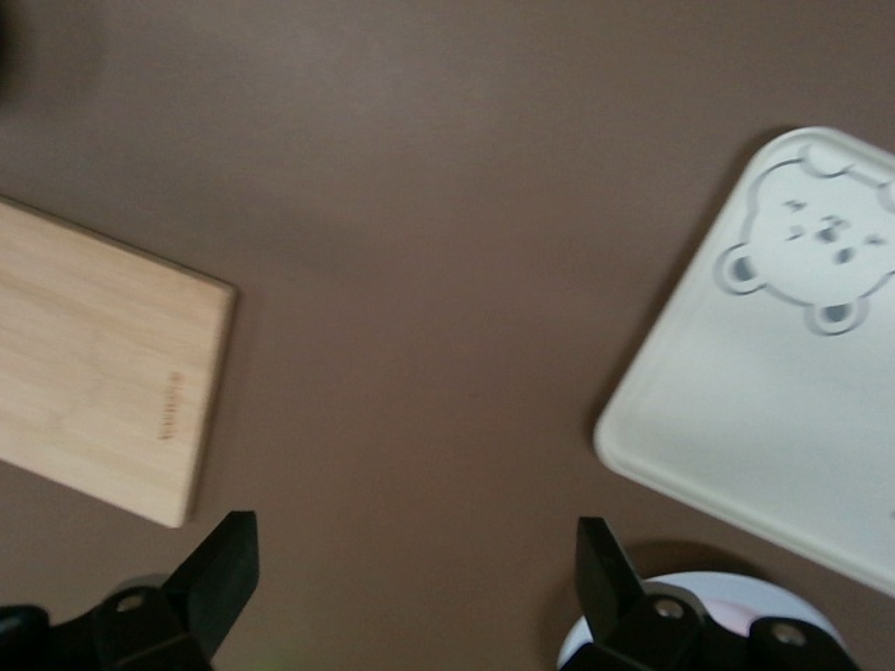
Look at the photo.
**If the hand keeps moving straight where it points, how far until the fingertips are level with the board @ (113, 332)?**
27.8 centimeters

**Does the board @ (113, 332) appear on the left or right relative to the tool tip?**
left

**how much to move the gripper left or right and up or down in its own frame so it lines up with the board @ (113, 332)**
left 26.5 centimeters; up 4.6 centimeters

